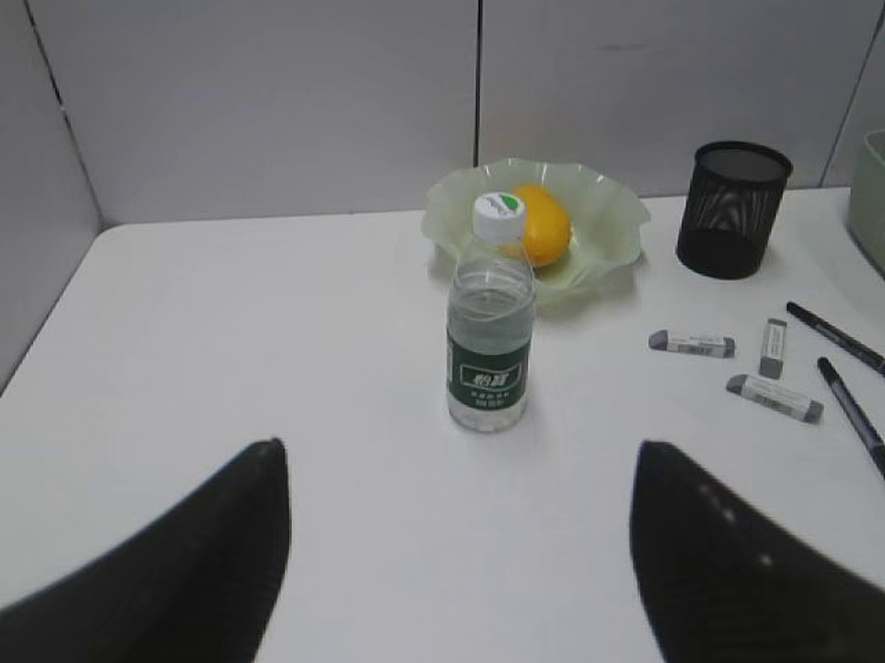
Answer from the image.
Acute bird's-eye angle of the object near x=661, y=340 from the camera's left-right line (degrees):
14
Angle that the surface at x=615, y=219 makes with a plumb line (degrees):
28
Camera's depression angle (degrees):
40
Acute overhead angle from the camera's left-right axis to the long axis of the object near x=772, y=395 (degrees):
36
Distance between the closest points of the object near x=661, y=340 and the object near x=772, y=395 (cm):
3.0
